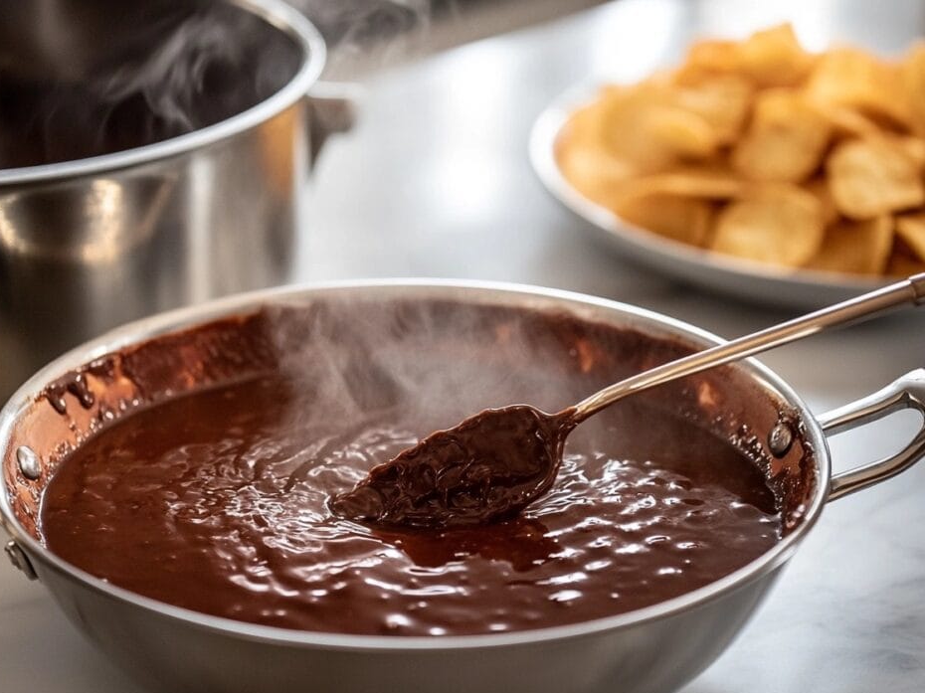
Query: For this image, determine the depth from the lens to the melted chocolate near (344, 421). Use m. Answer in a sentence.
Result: Its depth is about 0.771 metres.
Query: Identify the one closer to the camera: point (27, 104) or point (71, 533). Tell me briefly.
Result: Point (71, 533), I think.
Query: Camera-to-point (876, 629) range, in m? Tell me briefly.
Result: Estimated at 0.739 metres.
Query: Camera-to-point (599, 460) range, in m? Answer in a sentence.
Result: I'd say 0.743 metres.
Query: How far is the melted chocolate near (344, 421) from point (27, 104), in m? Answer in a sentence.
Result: That's roughly 0.300 metres.
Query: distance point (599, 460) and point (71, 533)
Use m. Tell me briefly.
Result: Around 0.177 metres.
